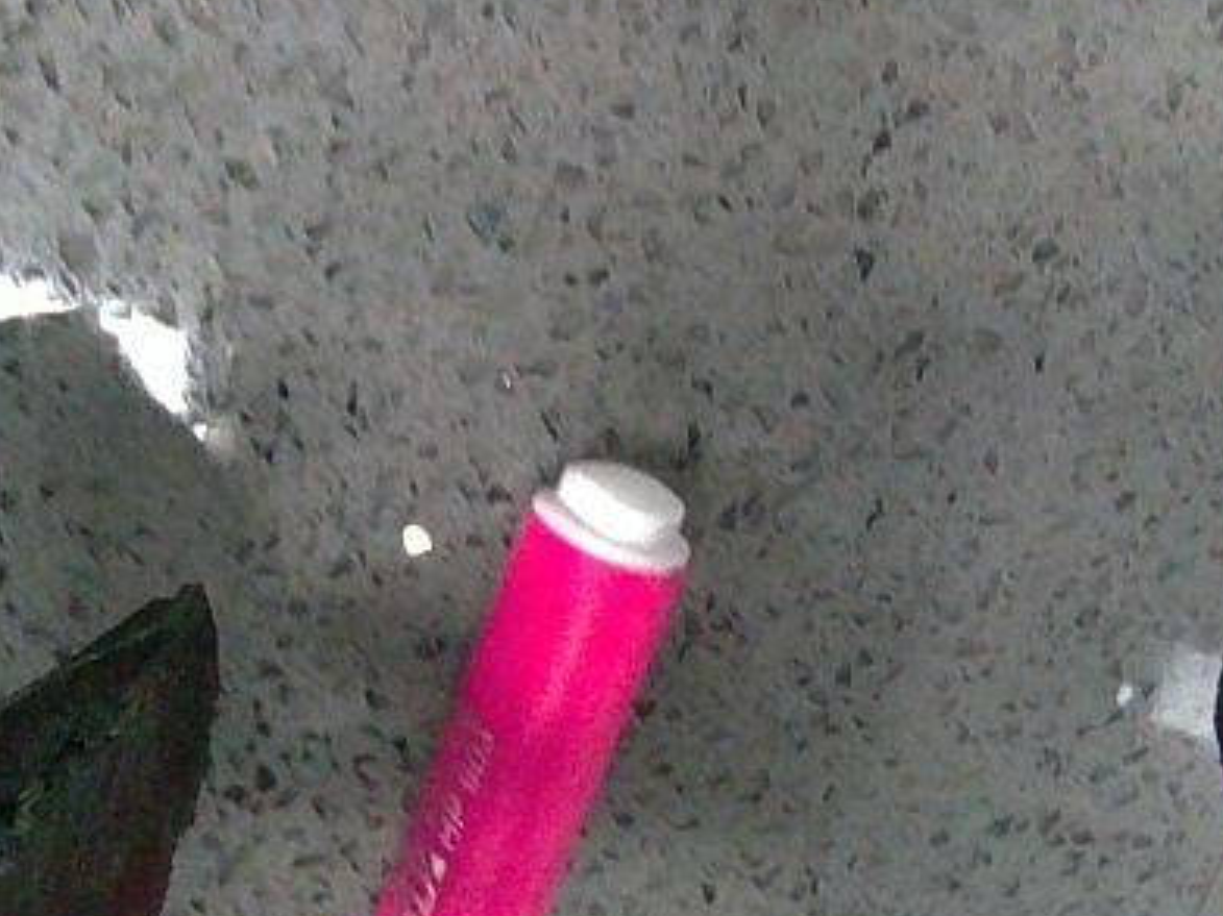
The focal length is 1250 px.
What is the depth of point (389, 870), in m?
0.117
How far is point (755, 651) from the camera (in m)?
0.124
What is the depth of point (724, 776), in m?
0.126
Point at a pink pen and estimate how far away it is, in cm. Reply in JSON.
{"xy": [602, 551], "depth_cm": 10.6}
